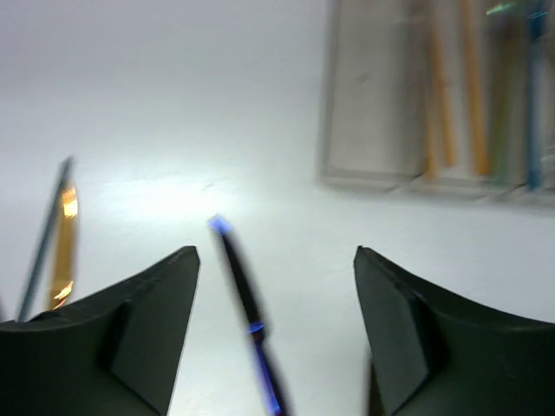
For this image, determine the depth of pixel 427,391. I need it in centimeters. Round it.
8
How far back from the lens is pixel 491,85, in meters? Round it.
0.33
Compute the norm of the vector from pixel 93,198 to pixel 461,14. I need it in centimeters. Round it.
41
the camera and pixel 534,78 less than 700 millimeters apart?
Yes.
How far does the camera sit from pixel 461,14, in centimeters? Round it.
34
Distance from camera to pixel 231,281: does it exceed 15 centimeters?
Yes.
